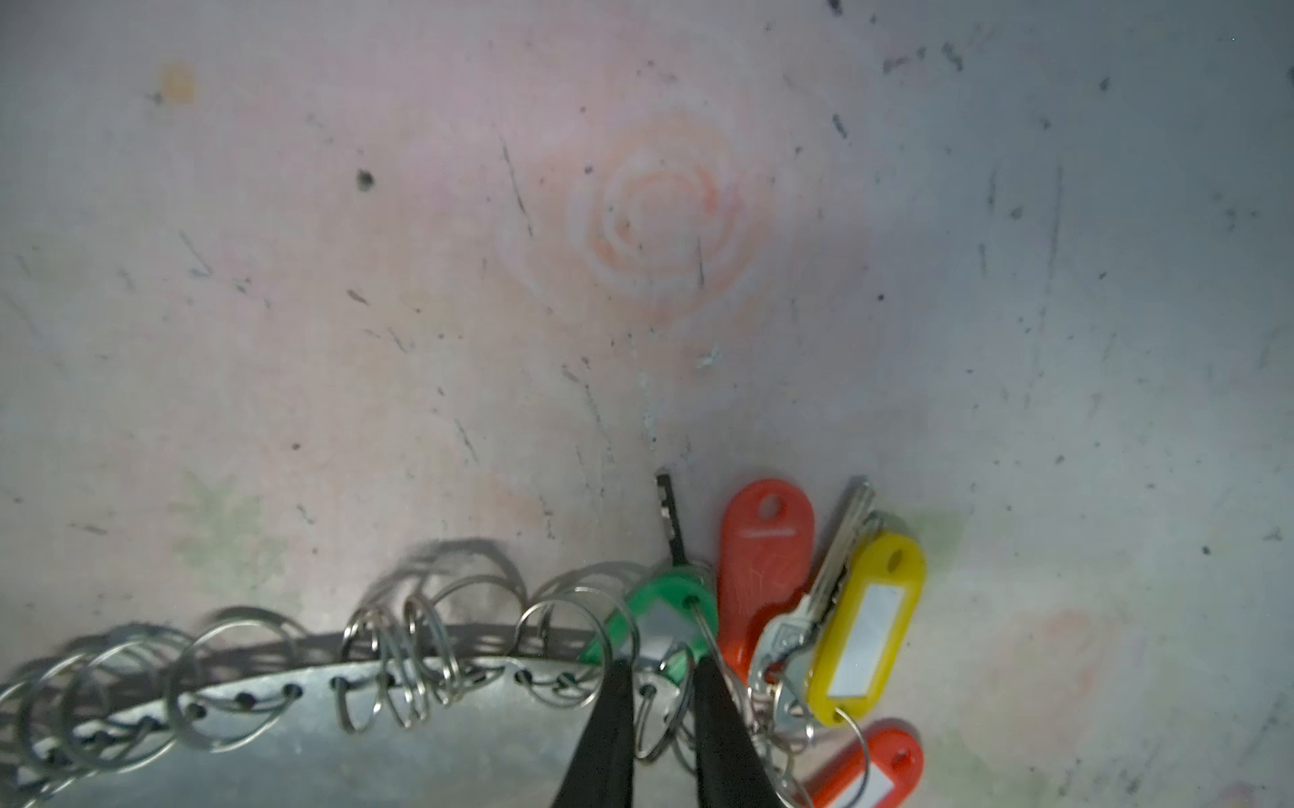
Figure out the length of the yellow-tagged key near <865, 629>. Approximately 4.9 cm
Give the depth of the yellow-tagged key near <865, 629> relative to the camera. Approximately 10.9 cm
